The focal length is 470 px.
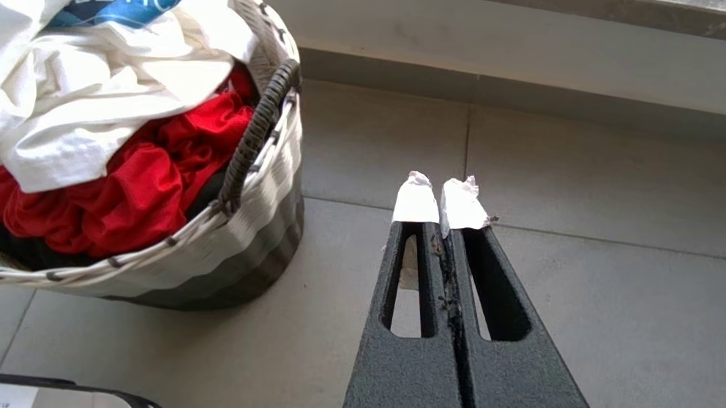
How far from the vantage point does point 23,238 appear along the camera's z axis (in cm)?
42.2

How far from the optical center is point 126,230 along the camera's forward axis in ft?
1.227

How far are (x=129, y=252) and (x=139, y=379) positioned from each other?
0.348 metres

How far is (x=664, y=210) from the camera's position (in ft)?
2.454

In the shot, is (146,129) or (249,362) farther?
(249,362)

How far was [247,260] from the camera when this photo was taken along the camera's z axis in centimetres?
54.4

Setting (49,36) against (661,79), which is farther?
(661,79)

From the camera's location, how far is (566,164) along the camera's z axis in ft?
2.571

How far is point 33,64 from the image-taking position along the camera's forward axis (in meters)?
0.354

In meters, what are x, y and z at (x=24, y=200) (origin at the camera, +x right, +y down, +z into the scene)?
(-0.258, -0.002, 0.382)

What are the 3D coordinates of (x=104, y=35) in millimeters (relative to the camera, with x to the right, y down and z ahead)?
(-198, -130, 381)

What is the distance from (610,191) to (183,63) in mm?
670

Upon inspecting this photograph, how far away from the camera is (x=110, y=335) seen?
0.670 m

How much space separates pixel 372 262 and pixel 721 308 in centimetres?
53.6

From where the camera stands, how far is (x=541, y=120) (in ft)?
2.666

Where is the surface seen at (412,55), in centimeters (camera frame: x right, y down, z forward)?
(8.4, -24.8, 80.0)

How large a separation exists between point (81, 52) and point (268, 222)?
22.0 cm

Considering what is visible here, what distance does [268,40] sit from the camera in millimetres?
502

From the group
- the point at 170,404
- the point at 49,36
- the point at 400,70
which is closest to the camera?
the point at 49,36

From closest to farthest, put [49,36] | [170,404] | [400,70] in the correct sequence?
[49,36] → [170,404] → [400,70]

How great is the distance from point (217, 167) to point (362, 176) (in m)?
0.372

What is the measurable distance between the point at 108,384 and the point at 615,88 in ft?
2.909

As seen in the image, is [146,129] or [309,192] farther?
[309,192]
